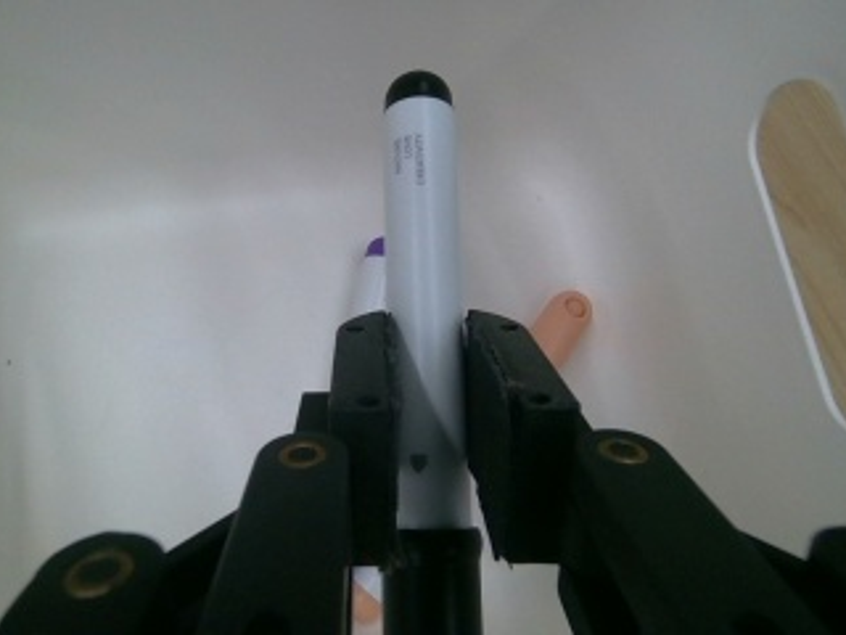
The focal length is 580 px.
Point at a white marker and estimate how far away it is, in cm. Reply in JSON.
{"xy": [421, 228], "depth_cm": 10.9}
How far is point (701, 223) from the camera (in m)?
0.162
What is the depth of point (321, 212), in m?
0.221
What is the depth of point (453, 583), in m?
0.088
